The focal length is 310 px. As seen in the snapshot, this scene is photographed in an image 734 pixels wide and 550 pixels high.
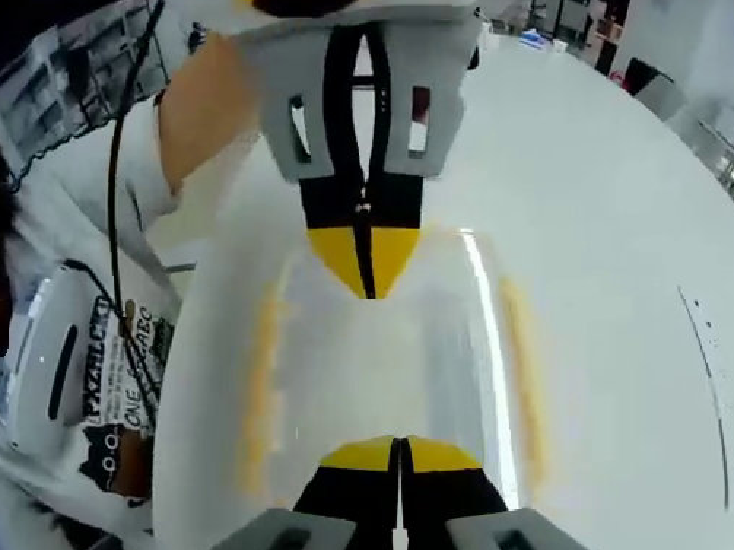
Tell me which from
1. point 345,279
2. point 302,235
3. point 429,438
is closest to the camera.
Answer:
point 345,279

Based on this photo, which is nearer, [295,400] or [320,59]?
[320,59]

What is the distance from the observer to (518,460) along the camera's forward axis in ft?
0.56

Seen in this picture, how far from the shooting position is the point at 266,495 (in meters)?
0.17

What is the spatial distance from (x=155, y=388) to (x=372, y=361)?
8.99 inches

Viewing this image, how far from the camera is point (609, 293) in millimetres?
242

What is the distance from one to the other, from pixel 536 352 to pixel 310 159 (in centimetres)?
21.8

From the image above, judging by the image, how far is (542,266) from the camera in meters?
0.27

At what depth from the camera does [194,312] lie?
26.8 centimetres

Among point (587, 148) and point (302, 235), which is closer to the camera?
point (302, 235)

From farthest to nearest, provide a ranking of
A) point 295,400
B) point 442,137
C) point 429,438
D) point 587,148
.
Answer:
point 587,148 > point 295,400 > point 429,438 > point 442,137

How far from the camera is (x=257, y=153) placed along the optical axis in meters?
0.43

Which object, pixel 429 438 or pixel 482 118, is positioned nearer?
pixel 429 438

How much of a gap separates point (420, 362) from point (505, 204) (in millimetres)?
212

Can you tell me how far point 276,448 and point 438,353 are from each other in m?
0.14

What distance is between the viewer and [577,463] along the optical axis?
0.520 ft

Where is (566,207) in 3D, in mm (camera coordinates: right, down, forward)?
(243, -90, 316)

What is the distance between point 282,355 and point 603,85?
4.455ft

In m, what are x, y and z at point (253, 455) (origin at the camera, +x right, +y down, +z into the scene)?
(-0.089, 0.131, 0.189)

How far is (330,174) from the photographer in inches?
4.69

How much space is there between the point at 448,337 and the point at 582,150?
0.44 metres

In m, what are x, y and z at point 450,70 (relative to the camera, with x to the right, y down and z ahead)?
(0.026, -0.072, 0.087)

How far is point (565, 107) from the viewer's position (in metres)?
0.53
